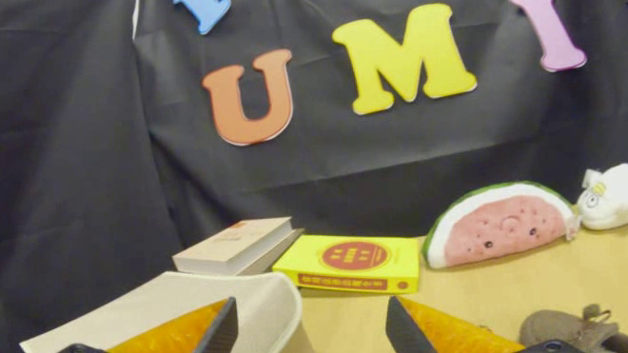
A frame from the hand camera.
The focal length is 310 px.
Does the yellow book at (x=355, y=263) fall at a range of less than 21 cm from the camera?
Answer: Nope.
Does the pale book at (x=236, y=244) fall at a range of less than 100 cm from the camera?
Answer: Yep.
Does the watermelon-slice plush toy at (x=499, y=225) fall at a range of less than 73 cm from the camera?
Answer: Yep.
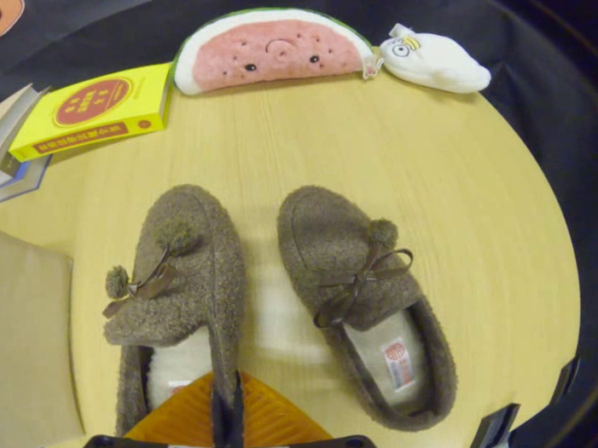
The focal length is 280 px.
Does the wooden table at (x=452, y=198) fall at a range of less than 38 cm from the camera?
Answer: Yep.
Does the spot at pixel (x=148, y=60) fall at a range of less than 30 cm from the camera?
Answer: Nope.
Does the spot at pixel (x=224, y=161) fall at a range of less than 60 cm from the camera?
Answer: Yep.
